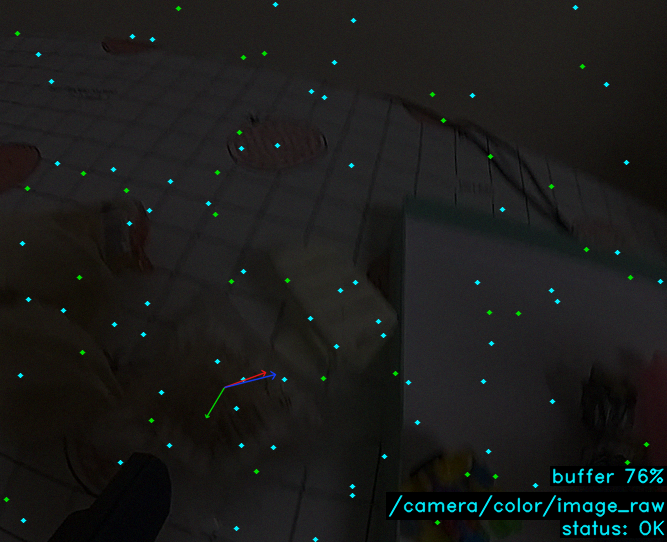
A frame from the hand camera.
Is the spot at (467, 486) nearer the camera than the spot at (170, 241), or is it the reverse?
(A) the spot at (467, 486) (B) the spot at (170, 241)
A
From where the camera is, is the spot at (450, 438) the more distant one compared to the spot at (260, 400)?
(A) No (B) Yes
B
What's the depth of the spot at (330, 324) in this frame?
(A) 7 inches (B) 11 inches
A
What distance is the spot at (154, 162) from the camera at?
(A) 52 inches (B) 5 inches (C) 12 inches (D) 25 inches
C
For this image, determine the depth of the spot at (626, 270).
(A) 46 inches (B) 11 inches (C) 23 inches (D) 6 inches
B
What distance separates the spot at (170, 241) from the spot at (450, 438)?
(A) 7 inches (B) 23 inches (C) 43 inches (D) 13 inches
A
